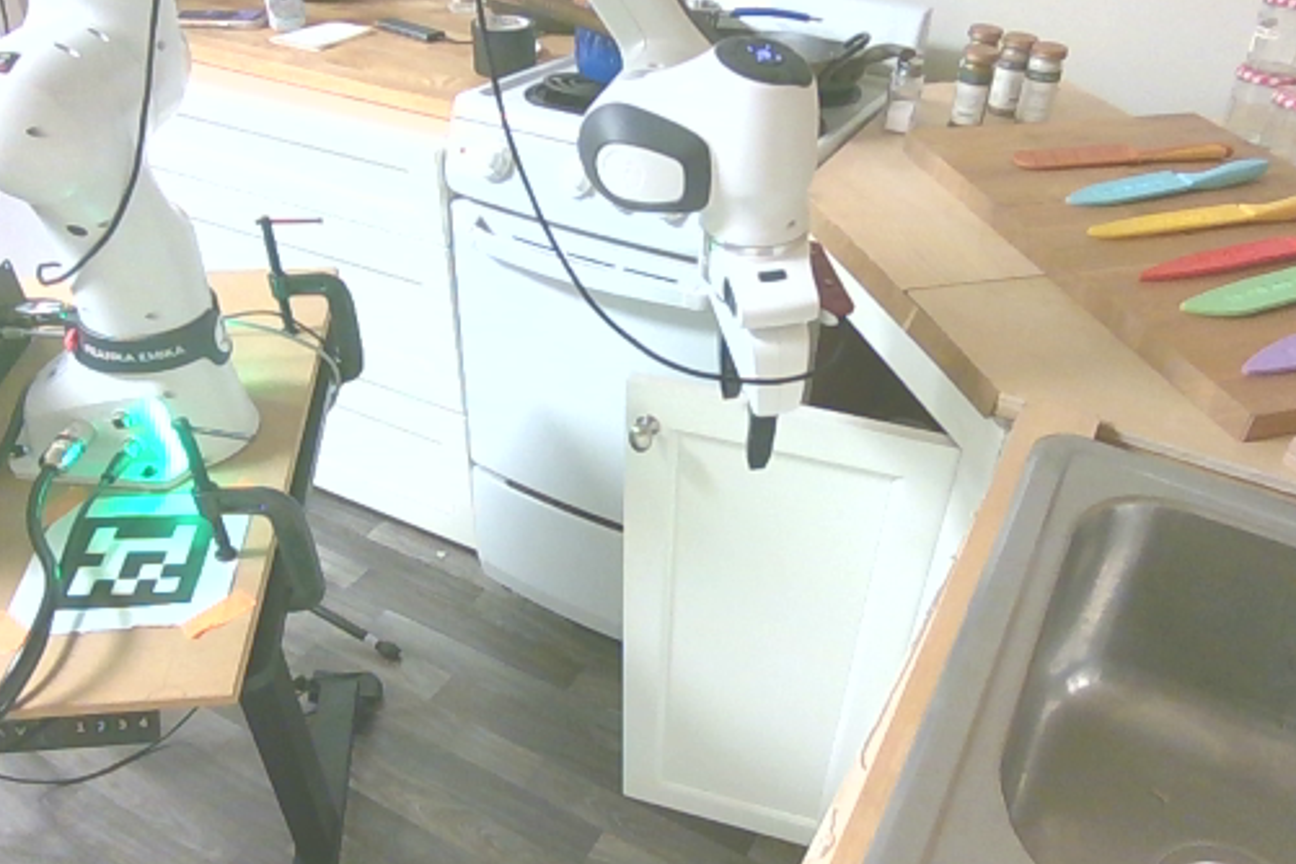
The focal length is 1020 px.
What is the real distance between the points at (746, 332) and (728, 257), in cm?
5.9
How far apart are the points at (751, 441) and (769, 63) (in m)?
0.319
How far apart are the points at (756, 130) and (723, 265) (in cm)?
10.8
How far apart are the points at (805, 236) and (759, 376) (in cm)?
11.4
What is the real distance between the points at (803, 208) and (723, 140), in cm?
8.6
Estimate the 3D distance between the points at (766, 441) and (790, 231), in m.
0.200
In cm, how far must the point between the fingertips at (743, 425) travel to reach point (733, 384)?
4.3
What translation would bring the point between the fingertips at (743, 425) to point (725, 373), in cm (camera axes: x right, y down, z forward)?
-1.7, -4.9, 0.5
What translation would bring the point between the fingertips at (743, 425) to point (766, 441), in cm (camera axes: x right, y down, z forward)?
1.6, 1.6, -5.4
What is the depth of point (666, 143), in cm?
72.2
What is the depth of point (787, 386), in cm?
79.2
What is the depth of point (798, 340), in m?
0.774
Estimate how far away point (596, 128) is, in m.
0.740
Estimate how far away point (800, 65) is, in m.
0.706
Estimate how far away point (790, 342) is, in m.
0.773
